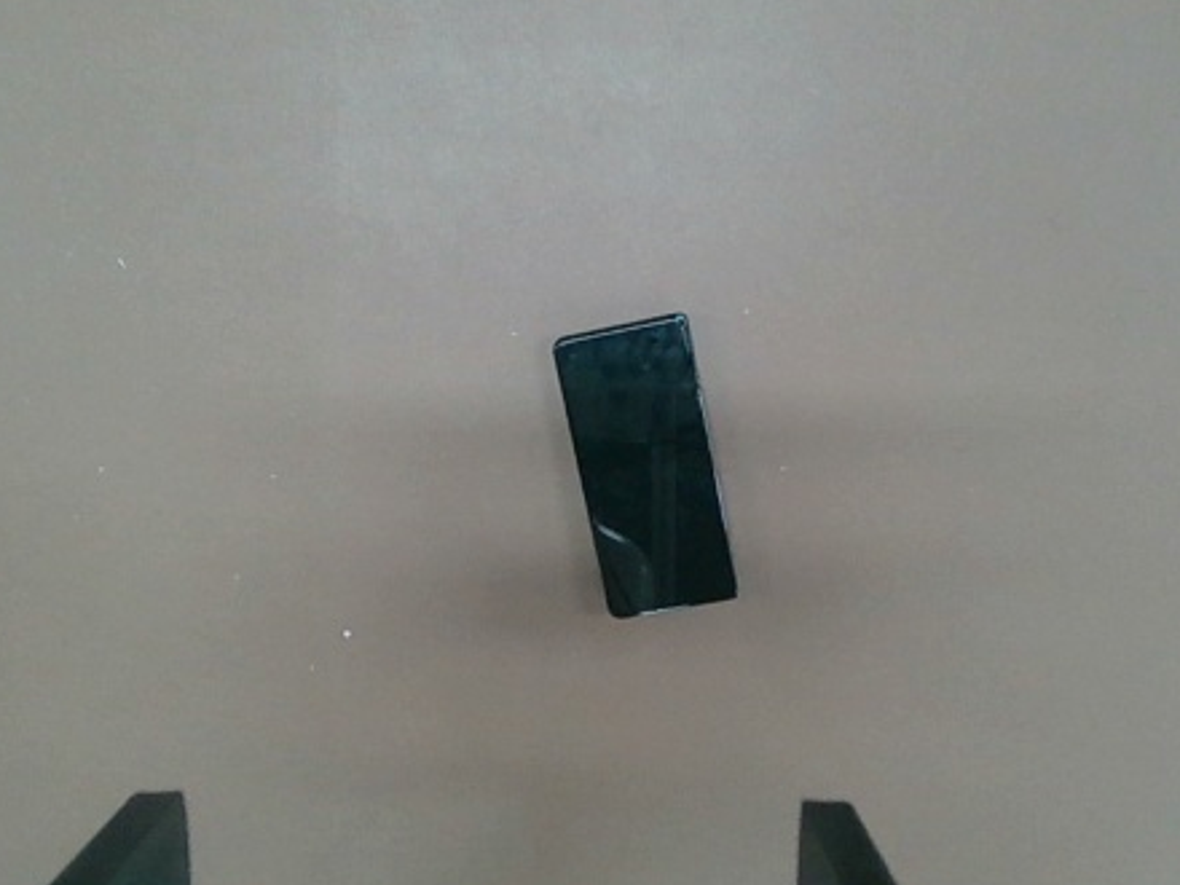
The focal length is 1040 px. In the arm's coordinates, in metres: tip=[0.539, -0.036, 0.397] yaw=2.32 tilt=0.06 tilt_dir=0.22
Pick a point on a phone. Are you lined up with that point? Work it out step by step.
Phone: at (628, 376)
Spot straight below the gripper: (568, 430)
Gap right in the picture ≈ 0.032 m
Gap up in the picture ≈ 0.029 m
Picture right, in the arm's axes = (cos(yaw), sin(yaw)) = (cos(2.32), sin(2.32)) = (-0.681, 0.732)
Picture up, in the arm's axes = (-sin(yaw), cos(yaw)) = (-0.732, -0.681)
Move = gap right × picture right + gap up × picture up = 0.032 × (-0.681, 0.732) + 0.029 × (-0.732, -0.681) = (-0.043, 0.004) m
Target = tip + move = (0.539, -0.036) + (-0.043, 0.004) = (0.496, -0.032) m
Distance to move = √((-0.043)² + 0.004²) = 0.043 m
Lined up (within 0.02 m)? 0.043 ≥ 0.02, so no
